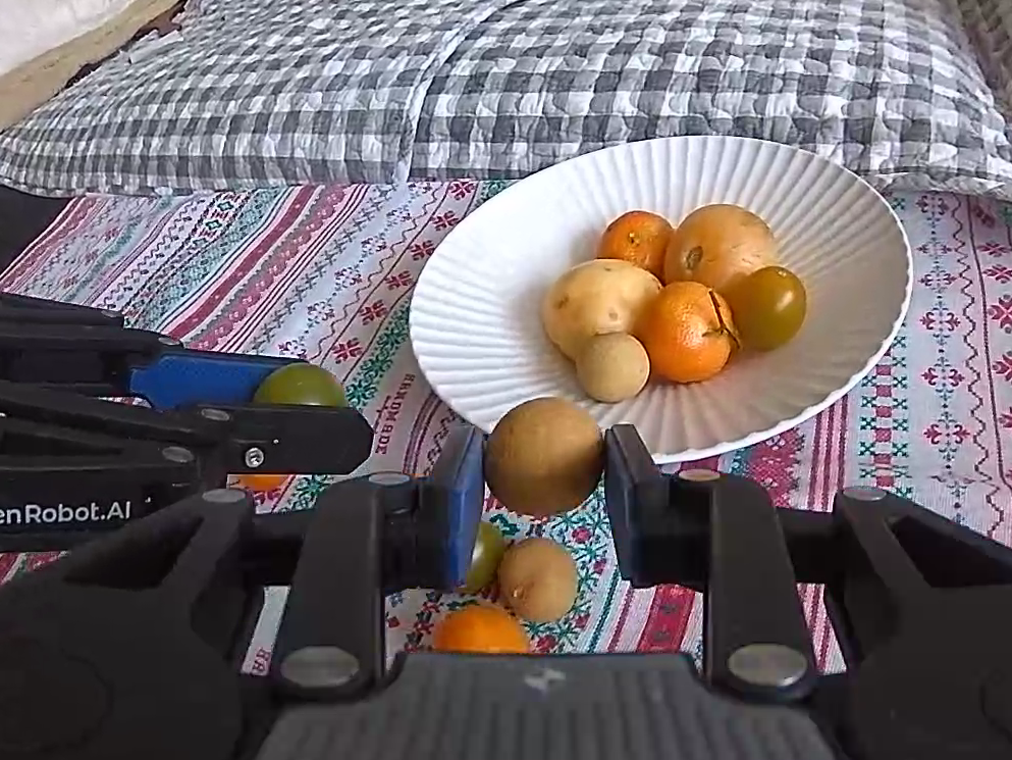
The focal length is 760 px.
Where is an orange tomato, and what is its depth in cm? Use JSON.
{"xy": [687, 328], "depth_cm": 27.8}
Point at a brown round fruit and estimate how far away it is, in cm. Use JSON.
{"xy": [545, 448], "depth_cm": 13.2}
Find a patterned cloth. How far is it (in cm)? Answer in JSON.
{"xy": [964, 65], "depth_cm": 41.9}
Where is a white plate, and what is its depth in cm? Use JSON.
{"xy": [483, 351], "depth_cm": 31.4}
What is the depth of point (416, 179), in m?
0.492
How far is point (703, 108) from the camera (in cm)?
41.3
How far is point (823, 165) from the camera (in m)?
0.344
